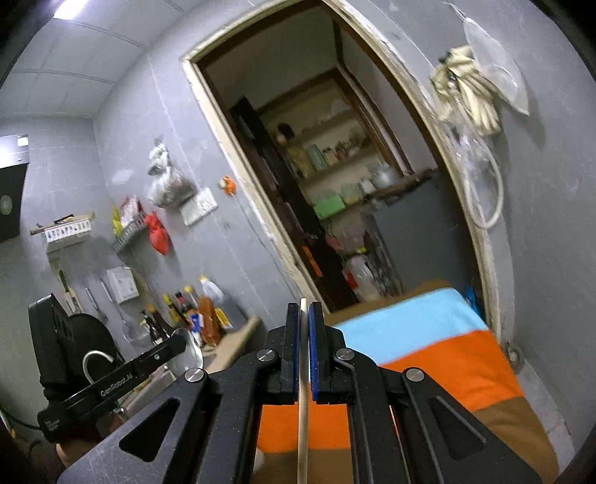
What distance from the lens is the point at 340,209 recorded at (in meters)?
1.856

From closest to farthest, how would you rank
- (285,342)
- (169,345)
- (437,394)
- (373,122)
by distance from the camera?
(437,394)
(285,342)
(169,345)
(373,122)

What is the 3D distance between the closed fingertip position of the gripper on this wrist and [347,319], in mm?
418

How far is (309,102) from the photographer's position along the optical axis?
72.45 inches

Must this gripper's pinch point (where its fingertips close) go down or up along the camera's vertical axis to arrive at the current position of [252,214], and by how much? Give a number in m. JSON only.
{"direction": "up", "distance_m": 0.167}

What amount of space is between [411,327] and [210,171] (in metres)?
0.820

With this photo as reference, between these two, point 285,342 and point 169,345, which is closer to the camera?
point 285,342

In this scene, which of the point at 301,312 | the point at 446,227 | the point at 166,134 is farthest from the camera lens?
the point at 446,227

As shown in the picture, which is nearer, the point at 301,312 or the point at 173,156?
the point at 301,312

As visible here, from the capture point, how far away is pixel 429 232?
40.87 inches

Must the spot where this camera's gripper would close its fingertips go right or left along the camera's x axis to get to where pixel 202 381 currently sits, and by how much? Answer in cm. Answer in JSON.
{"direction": "left", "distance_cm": 3.4}

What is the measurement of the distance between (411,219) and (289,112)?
158.3cm

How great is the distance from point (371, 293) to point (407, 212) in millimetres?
838

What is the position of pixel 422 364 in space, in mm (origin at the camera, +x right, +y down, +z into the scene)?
(191, 176, 287)

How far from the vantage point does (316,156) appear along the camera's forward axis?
6.285 feet

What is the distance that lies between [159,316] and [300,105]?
80.92 inches

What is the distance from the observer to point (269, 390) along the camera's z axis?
66 millimetres

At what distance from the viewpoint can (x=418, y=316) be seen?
39.6cm

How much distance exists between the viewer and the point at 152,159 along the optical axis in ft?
2.417

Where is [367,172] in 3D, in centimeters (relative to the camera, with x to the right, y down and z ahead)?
(60.6, -70.8, 193.5)

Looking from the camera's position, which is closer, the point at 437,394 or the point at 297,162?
the point at 437,394

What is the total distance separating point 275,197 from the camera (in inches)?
35.66

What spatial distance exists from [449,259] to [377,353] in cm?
97.3

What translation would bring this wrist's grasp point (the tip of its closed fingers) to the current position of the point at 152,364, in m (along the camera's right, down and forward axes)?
(-0.124, 0.057, 0.014)

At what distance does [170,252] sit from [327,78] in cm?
189.7

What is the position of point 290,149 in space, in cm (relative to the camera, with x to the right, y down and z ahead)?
(-8.5, -92.0, 193.6)

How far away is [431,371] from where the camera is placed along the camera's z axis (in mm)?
266
